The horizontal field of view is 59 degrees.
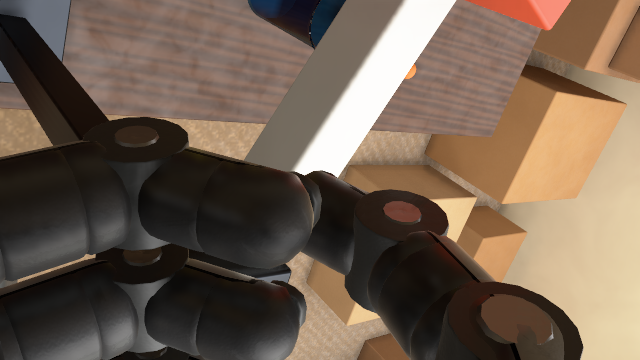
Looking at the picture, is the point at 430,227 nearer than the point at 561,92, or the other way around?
the point at 430,227

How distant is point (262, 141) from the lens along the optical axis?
242 mm

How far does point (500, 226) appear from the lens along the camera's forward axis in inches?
107.47

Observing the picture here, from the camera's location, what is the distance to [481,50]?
950mm

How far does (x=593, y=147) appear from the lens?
234.7cm

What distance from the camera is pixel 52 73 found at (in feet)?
1.347

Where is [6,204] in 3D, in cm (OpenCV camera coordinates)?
(-4.1, 0.3, 7.4)

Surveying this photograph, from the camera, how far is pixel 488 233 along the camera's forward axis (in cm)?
260.1

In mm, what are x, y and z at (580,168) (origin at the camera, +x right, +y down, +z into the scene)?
(1083, -48, 2374)

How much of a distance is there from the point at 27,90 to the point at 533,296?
0.412 meters

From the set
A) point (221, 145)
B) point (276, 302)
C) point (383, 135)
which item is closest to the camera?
point (276, 302)

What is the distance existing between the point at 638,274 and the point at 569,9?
133.5 centimetres

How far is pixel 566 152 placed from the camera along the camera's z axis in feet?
7.284

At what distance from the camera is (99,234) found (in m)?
0.083

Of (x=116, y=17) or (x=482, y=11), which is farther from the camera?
(x=482, y=11)

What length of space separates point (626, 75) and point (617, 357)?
4.434 feet

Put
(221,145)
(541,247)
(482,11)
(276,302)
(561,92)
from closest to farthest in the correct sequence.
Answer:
1. (276,302)
2. (482,11)
3. (221,145)
4. (561,92)
5. (541,247)

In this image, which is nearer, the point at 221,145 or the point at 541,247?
the point at 221,145

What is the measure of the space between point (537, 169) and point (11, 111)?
1.742 m

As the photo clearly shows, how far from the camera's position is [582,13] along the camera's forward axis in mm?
1823

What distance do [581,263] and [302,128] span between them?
2.828 metres

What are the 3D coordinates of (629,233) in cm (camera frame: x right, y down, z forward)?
(138.9, 24.0, 256.4)
